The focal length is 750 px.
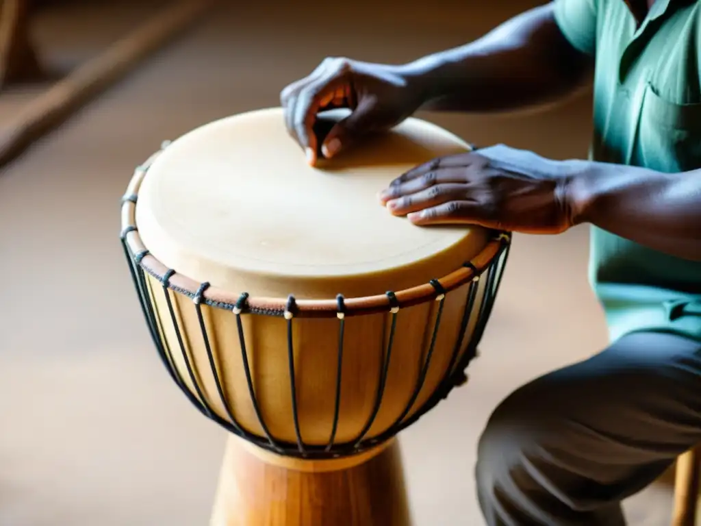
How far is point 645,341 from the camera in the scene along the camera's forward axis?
94 cm

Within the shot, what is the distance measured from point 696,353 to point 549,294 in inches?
32.1

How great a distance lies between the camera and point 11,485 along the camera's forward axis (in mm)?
1254

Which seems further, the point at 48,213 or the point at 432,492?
the point at 48,213

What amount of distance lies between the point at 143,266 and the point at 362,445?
35cm

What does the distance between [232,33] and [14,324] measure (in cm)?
189

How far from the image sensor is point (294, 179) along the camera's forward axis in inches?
35.1

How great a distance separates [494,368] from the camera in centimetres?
152

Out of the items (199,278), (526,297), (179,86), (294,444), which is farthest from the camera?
(179,86)

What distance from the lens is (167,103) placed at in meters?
2.51

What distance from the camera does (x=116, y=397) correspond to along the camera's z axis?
143 cm

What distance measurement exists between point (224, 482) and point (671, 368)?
1.96 feet

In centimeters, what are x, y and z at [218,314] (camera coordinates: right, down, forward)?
(-13, 5, 77)

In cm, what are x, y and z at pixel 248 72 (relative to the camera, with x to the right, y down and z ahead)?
(-37, -69, 274)

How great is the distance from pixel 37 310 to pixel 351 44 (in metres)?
1.79

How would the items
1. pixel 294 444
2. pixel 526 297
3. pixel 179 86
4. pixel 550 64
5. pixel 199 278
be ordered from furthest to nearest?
1. pixel 179 86
2. pixel 526 297
3. pixel 550 64
4. pixel 294 444
5. pixel 199 278

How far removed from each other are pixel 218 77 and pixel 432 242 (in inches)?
82.8

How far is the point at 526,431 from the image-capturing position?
87cm

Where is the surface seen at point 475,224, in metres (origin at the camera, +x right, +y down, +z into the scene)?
(0.14, -0.04, 0.83)

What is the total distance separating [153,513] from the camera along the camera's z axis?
1218 millimetres

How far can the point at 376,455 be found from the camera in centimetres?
99

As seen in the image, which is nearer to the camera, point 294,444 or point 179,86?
point 294,444

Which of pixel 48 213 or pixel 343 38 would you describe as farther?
pixel 343 38
